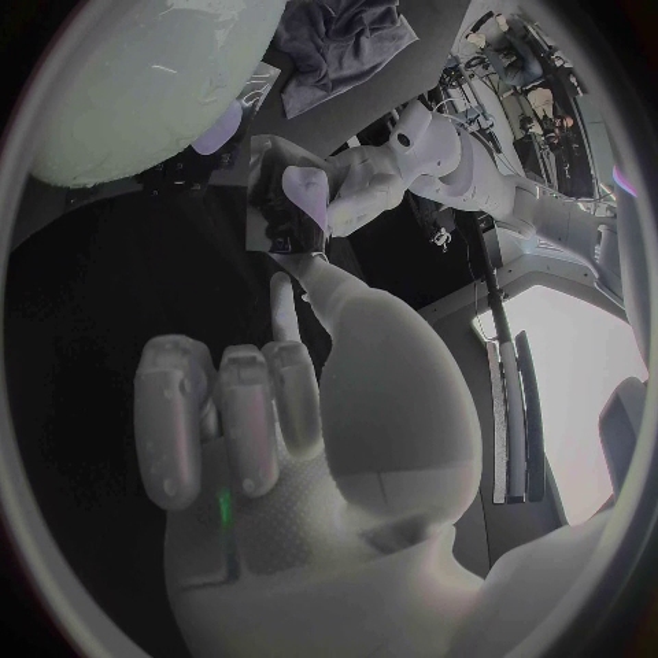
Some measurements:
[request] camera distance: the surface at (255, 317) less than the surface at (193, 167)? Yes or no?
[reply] no
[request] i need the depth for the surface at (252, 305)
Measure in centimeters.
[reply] Maybe 77.2cm.
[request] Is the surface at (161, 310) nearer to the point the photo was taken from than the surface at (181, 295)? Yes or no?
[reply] yes
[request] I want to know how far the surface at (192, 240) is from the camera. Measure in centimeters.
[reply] It's roughly 55.8cm from the lens.
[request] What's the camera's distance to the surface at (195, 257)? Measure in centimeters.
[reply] Roughly 55.9cm from the viewpoint.
